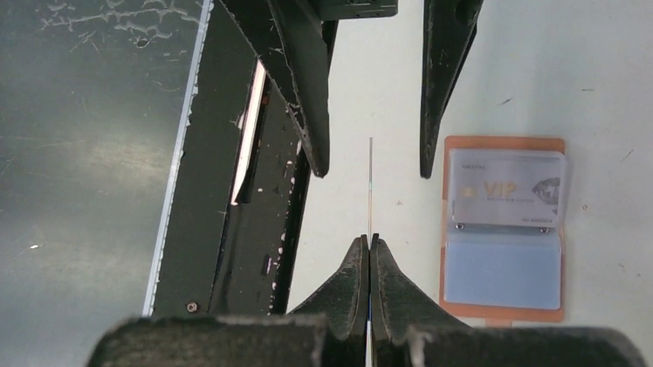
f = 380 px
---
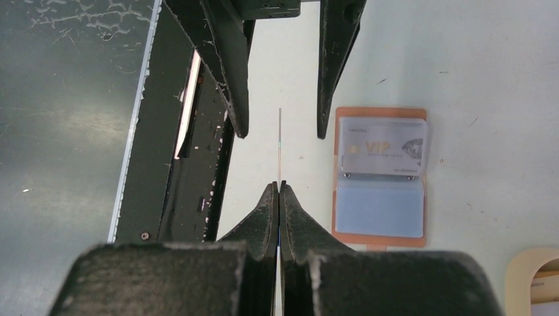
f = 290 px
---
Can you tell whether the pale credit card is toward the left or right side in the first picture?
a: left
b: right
b: right
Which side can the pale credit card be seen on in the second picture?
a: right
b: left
a: right
